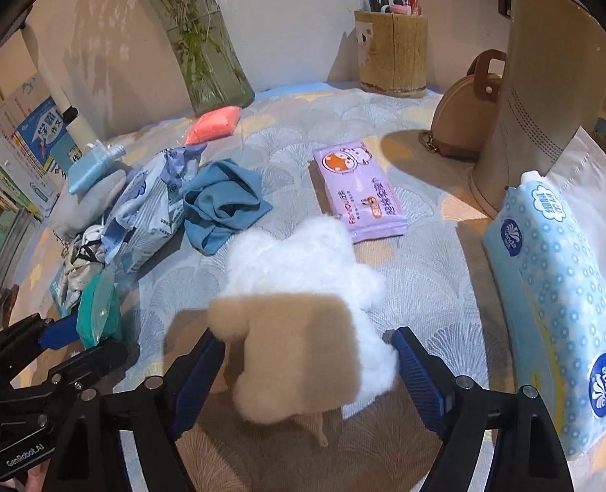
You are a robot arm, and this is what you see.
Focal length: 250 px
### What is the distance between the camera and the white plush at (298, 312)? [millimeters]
93 mm

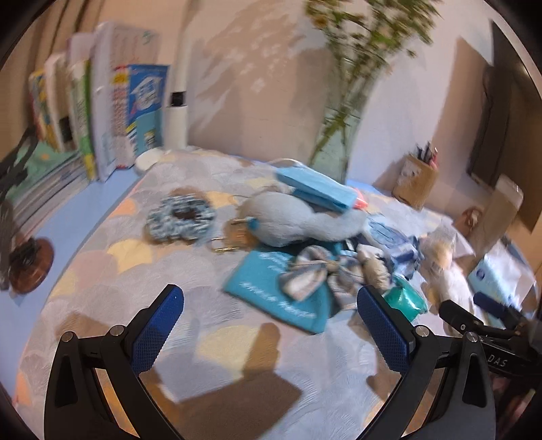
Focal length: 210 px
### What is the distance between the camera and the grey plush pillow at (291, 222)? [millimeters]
187 mm

